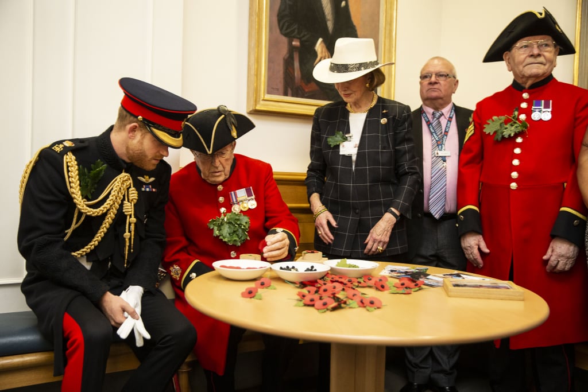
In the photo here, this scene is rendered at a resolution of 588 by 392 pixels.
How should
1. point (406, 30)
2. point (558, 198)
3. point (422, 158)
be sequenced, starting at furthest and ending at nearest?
point (406, 30), point (422, 158), point (558, 198)

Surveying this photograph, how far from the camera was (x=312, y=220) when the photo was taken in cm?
334

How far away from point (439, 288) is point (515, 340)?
0.98 metres

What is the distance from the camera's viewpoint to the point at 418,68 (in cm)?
393

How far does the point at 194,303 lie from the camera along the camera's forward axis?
143 centimetres

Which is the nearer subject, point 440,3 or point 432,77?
point 432,77

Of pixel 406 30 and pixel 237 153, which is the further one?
pixel 406 30

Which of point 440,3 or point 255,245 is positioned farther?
point 440,3

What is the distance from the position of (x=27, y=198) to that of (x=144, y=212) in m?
0.52

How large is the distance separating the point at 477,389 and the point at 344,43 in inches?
94.3

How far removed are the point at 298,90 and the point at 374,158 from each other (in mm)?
999

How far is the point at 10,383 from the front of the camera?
200 centimetres

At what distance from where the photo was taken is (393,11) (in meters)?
3.65

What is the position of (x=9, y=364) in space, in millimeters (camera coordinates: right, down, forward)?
(-1239, 733, 1972)

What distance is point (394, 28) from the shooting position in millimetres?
3662

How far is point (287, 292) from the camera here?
1.59 meters

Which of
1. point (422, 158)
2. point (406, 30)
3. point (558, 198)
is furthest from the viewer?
point (406, 30)

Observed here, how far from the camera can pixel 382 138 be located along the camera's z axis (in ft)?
8.64

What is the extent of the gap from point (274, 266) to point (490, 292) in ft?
2.65

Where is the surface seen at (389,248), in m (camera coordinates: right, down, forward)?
(0.54, 0.30, 2.59)

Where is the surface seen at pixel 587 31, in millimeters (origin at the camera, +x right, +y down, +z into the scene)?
(2127, -1192, 3285)

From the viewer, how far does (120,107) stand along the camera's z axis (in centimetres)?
219

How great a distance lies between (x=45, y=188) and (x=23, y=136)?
62cm
